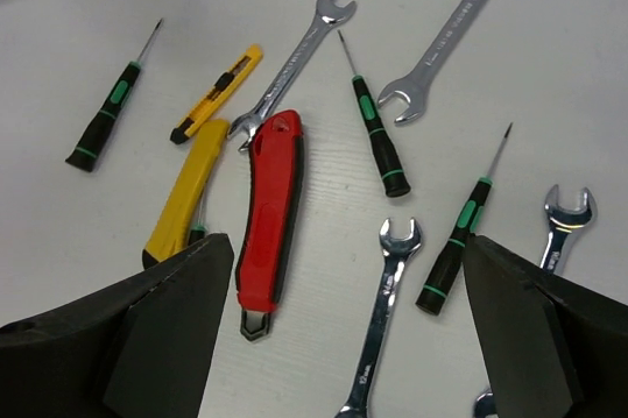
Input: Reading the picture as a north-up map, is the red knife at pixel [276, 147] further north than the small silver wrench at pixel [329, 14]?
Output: No
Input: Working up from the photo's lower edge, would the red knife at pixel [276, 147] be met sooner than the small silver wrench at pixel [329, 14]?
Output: Yes
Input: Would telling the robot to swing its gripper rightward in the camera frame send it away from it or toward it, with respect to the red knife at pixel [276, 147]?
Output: Away from it
